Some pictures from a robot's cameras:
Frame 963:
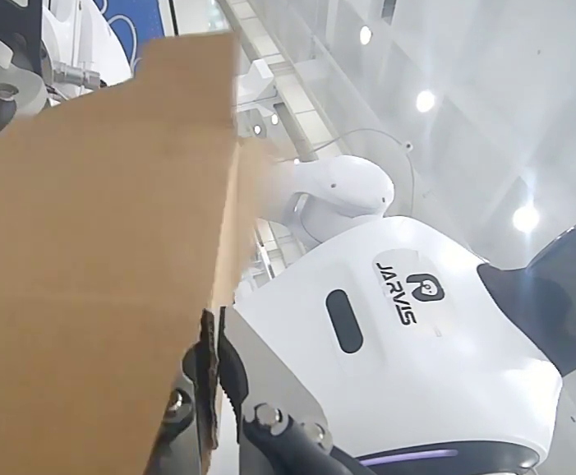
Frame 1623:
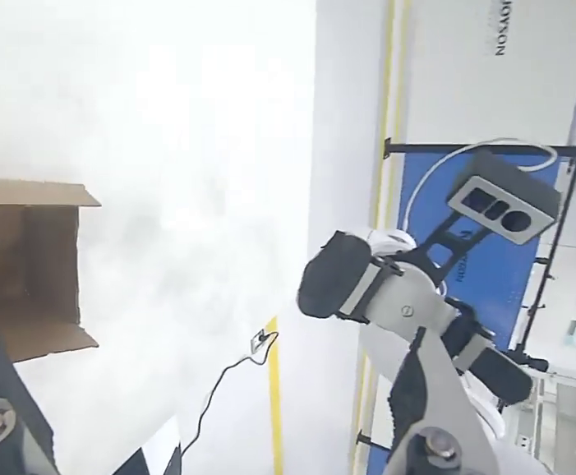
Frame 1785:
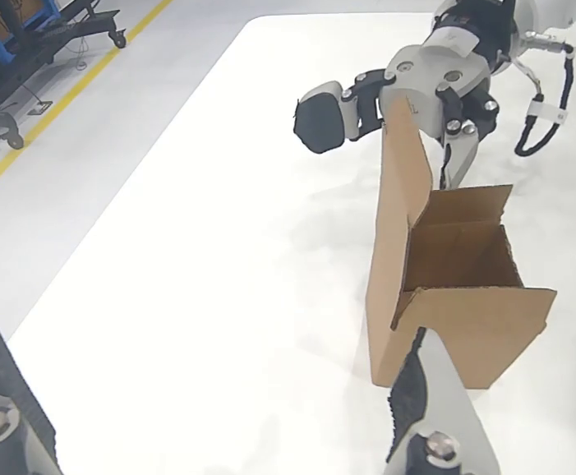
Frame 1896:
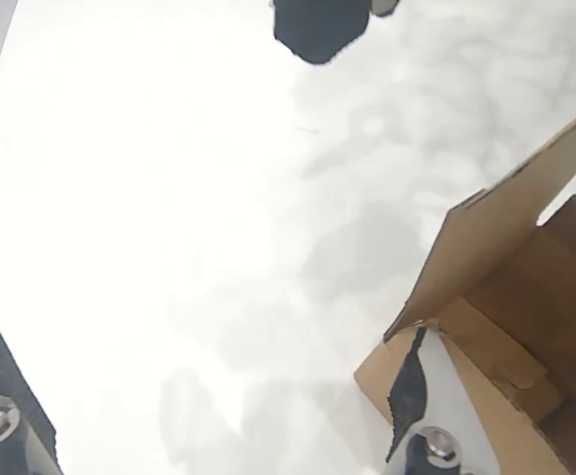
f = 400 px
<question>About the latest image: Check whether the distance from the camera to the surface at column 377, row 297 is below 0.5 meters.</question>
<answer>Yes.</answer>
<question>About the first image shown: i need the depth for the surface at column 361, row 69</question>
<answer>About 6.47 meters.</answer>
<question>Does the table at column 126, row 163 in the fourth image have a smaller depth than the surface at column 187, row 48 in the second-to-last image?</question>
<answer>Yes.</answer>
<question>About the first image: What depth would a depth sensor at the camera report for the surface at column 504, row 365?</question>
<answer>About 0.37 meters.</answer>
